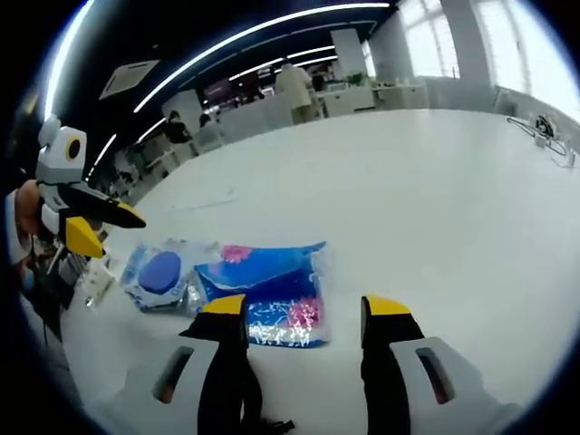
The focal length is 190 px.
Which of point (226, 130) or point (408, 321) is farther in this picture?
point (226, 130)

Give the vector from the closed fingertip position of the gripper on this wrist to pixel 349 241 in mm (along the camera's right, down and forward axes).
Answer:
(41, -23, 71)

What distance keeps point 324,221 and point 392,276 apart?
11.1 cm

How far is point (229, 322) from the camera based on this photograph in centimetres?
7.5

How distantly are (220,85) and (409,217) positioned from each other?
371.9 centimetres

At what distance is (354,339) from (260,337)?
76 mm

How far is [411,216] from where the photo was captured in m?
0.199

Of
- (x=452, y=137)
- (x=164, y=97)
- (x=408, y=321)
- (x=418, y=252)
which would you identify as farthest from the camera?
(x=164, y=97)

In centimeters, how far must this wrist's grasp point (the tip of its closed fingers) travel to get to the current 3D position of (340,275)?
4.8

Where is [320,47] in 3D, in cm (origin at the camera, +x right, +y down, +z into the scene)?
(54.6, -455.1, 385.3)

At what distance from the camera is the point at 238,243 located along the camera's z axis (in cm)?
24.7

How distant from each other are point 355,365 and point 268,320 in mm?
80

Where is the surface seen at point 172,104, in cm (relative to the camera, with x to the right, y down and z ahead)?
(-350.5, -292.3, 376.6)

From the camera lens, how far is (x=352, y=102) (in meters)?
2.490

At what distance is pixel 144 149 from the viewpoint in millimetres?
3645

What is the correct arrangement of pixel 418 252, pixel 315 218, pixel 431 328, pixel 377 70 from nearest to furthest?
pixel 431 328 < pixel 418 252 < pixel 315 218 < pixel 377 70

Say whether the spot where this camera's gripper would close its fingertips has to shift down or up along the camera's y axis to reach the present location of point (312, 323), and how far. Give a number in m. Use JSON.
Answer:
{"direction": "down", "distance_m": 0.033}

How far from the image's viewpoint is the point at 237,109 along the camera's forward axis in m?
1.012

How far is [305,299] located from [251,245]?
0.376ft

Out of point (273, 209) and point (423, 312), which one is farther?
point (273, 209)

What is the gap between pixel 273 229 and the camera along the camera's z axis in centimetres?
25.0

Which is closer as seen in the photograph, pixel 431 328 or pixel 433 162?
pixel 431 328

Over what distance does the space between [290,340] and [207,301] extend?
9.4 cm

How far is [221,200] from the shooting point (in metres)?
0.369

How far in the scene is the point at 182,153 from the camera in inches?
121.89

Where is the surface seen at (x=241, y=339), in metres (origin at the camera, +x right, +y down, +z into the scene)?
(-0.027, 0.059, 0.071)

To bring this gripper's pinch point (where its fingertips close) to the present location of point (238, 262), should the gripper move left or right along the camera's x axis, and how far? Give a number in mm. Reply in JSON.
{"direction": "left", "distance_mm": 82}
